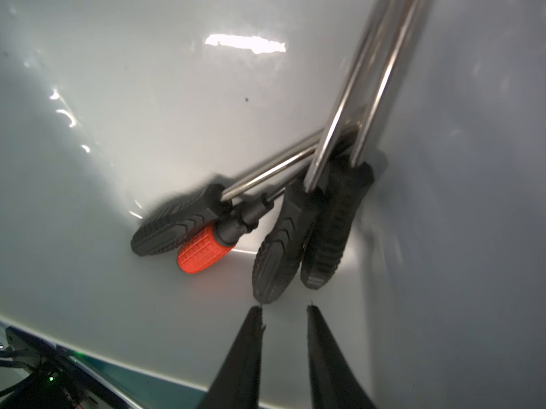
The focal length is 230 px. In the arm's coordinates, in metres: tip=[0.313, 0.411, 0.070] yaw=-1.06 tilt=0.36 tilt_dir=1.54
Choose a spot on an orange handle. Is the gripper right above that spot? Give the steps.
Orange handle: at (203, 250)
Spot straight below the gripper: (303, 292)
Error right in the image ≈ -0.056 m
Error up in the image ≈ 0.014 m
Image right, in the arm's axes = (cos(yaw), sin(yaw)) = (cos(-1.06), sin(-1.06)) = (0.489, -0.872)
Image up, in the arm's axes = (-sin(yaw), cos(yaw)) = (0.872, 0.489)
Move = error right × image right + error up × image up = -0.056 × (0.489, -0.872) + 0.014 × (0.872, 0.489) = (-0.015, 0.056) m
Target = tip + move = (0.313, 0.411) + (-0.015, 0.056) = (0.298, 0.467) m
Distance to move = √((-0.015)² + 0.056²) = 0.058 m
Lined up (within 0.02 m)? 0.058 ≥ 0.02, so no
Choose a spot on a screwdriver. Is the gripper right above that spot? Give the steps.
Screwdriver: at (174, 223)
Spot straight below the gripper: (303, 292)
Error right in the image ≈ -0.068 m
Error up in the image ≈ 0.030 m
Image right, in the arm's axes = (cos(yaw), sin(yaw)) = (cos(-1.06), sin(-1.06)) = (0.489, -0.872)
Image up, in the arm's axes = (-sin(yaw), cos(yaw)) = (0.872, 0.489)
Move = error right × image right + error up × image up = -0.068 × (0.489, -0.872) + 0.030 × (0.872, 0.489) = (-0.007, 0.074) m
Target = tip + move = (0.313, 0.411) + (-0.007, 0.074) = (0.306, 0.485) m
Distance to move = √((-0.007)² + 0.074²) = 0.074 m
Lined up (within 0.02 m)? 0.074 ≥ 0.02, so no
